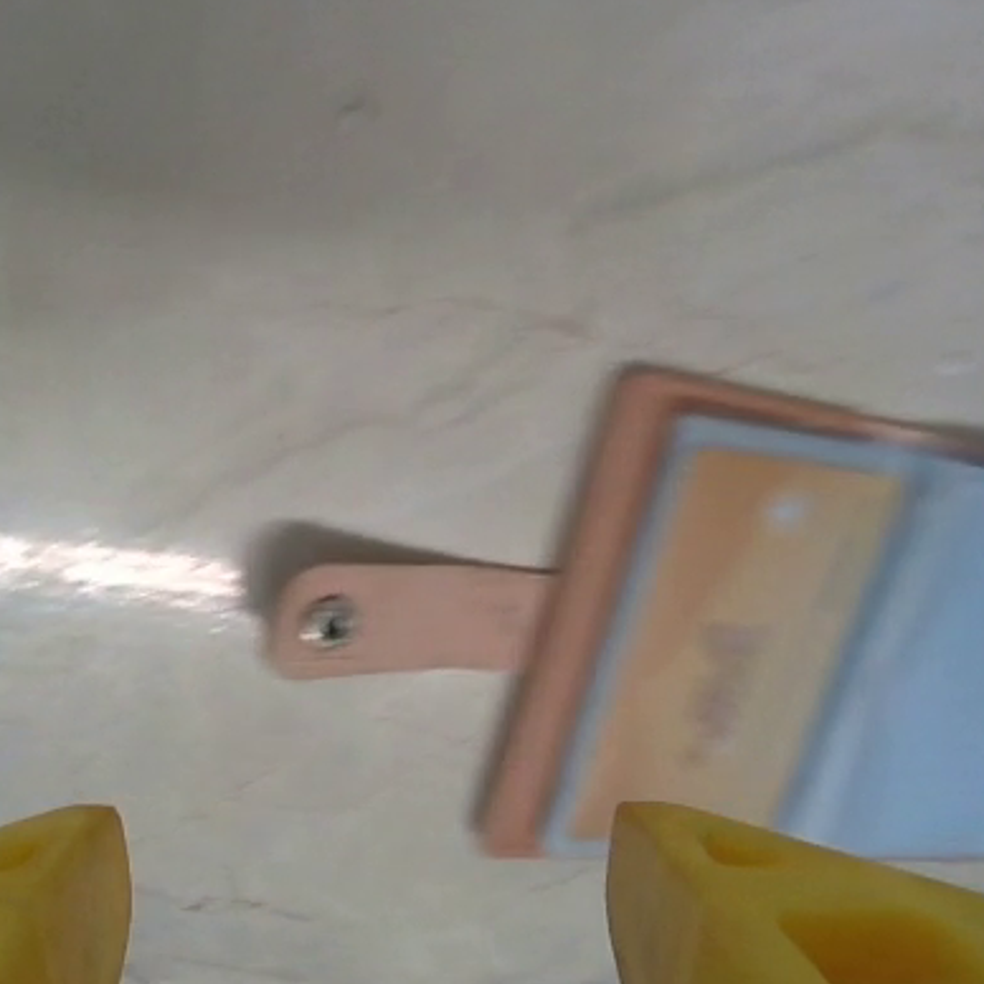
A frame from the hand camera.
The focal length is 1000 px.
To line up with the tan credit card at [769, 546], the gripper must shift right.
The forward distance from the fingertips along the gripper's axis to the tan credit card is 4.4 inches.
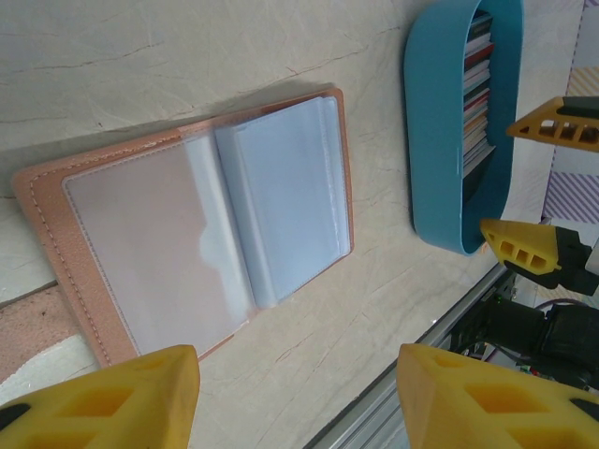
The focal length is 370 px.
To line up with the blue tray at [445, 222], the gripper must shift right.
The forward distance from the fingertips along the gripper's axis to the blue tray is 6.9 inches.
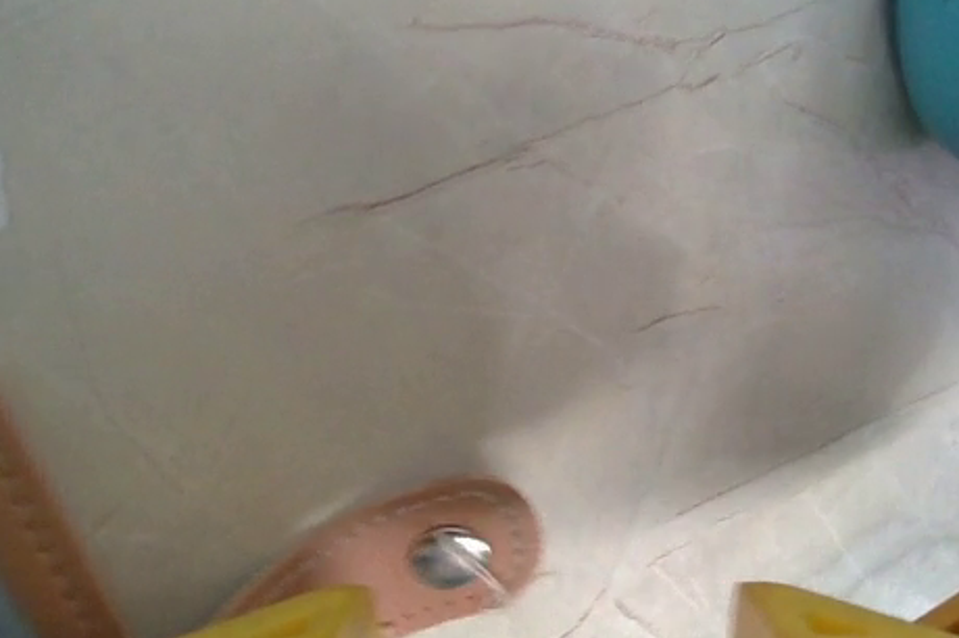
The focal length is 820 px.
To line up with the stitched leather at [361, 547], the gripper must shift left.
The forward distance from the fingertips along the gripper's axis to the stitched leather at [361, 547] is 0.5 inches.
